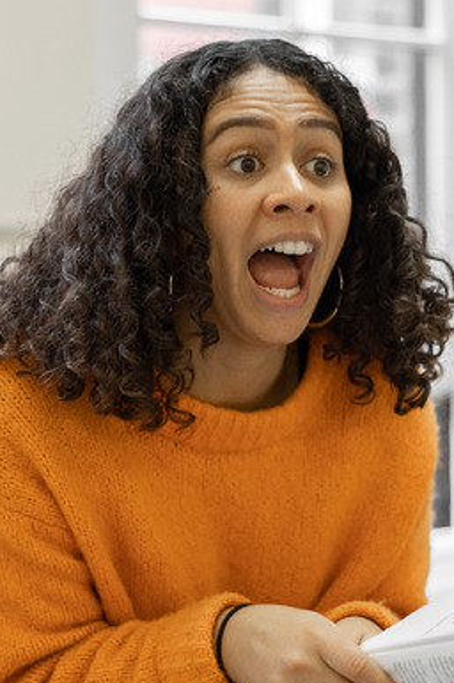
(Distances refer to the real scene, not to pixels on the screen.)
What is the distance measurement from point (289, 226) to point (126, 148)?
173 millimetres

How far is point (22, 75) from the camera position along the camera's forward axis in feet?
6.89

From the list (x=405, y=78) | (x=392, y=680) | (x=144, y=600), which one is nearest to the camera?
(x=392, y=680)

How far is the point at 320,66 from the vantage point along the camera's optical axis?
1.40 meters

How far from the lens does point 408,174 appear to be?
278 centimetres

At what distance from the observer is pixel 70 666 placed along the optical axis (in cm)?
122

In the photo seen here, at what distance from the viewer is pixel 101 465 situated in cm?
130

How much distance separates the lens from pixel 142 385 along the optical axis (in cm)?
127

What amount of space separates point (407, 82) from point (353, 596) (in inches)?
61.8

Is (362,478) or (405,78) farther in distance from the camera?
(405,78)

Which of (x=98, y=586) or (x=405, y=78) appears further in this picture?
(x=405, y=78)

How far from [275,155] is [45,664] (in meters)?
0.51

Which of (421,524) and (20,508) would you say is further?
(421,524)

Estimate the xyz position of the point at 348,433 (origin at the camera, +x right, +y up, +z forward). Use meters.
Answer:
(0.12, -0.09, 1.42)

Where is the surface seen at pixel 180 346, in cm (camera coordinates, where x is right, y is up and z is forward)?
(-4, -1, 131)

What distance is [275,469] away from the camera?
1.37 meters

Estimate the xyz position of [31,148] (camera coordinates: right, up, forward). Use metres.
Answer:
(-0.29, 0.28, 2.11)

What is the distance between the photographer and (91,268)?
1.33 m

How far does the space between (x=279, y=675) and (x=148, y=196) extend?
1.49 feet

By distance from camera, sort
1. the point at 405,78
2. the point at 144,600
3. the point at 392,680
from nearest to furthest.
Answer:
the point at 392,680 → the point at 144,600 → the point at 405,78

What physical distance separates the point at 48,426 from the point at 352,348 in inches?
13.3

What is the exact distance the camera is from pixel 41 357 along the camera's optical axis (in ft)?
4.26

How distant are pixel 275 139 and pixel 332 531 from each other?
15.2 inches
